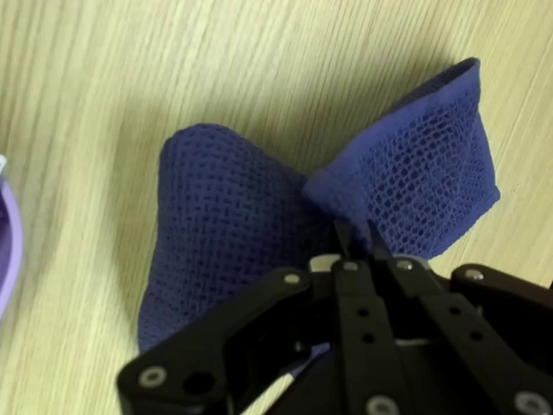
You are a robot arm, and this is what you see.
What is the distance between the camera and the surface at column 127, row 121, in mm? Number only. 195
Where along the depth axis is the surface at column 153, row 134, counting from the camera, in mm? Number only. 203
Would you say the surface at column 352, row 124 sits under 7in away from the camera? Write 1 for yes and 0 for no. 0
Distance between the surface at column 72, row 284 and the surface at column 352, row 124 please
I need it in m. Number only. 0.18
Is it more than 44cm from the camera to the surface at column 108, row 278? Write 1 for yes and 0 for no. 0
